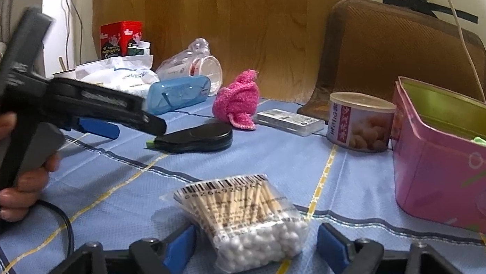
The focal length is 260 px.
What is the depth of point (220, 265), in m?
0.121
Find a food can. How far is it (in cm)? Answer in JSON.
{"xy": [361, 122], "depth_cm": 27.1}
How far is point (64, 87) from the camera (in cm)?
14.8
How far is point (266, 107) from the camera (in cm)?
44.9
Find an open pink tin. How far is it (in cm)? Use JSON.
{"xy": [463, 159], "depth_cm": 14.0}
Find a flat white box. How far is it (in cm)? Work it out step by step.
Pixel: (290, 120)
Edge pixels: (256, 113), (320, 130)
Apparent size = sqrt((320 - 256)^2 + (130 - 113)^2) = 66 px
Actual size: about 9.2 cm
Depth = focal length * actual size / apparent size = 260 * 9.2 / 66 = 36.2 cm
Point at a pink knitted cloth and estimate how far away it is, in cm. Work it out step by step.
Pixel: (240, 105)
Edge pixels: (216, 95), (258, 101)
Apparent size = sqrt((258 - 216)^2 + (101 - 95)^2) = 42 px
Actual size: about 5.7 cm
Depth = focal length * actual size / apparent size = 260 * 5.7 / 42 = 35.3 cm
